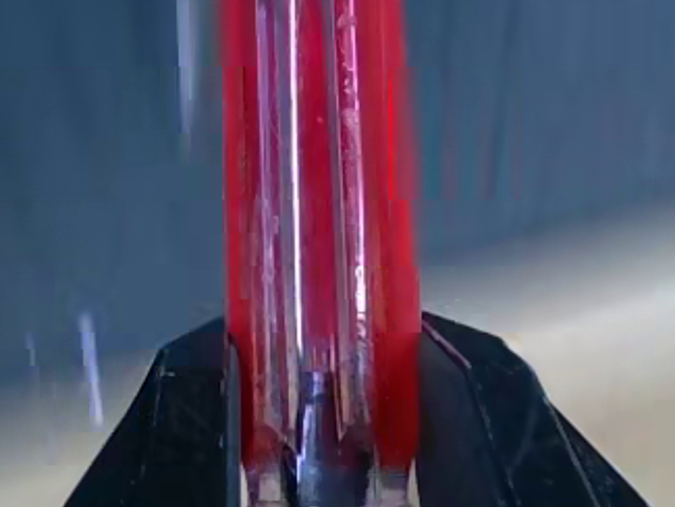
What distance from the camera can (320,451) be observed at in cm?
8.9

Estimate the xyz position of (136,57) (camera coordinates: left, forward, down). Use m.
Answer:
(0.063, 0.255, -0.061)

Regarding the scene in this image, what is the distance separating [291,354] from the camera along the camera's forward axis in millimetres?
91

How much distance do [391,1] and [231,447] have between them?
61 mm

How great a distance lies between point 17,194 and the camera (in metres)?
0.268

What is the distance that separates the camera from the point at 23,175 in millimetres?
265

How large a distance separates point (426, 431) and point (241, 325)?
0.079 ft

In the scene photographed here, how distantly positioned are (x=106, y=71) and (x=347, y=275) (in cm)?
18.7

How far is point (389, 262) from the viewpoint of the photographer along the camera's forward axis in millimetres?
96

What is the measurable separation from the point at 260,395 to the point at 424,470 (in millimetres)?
20

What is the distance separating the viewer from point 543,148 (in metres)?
0.335

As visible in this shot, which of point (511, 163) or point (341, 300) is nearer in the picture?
point (341, 300)

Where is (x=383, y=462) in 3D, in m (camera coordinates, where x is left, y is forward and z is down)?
(-0.005, 0.090, 0.023)

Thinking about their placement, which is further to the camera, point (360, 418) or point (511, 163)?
point (511, 163)

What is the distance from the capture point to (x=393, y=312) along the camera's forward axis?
0.309 feet

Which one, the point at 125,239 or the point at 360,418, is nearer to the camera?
the point at 360,418

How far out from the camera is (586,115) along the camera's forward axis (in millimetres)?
334

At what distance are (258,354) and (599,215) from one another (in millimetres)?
301

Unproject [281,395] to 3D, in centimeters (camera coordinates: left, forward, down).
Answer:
(0.6, 9.1, 1.6)

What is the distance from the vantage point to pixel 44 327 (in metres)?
0.302

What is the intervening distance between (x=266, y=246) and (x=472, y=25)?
0.712 ft
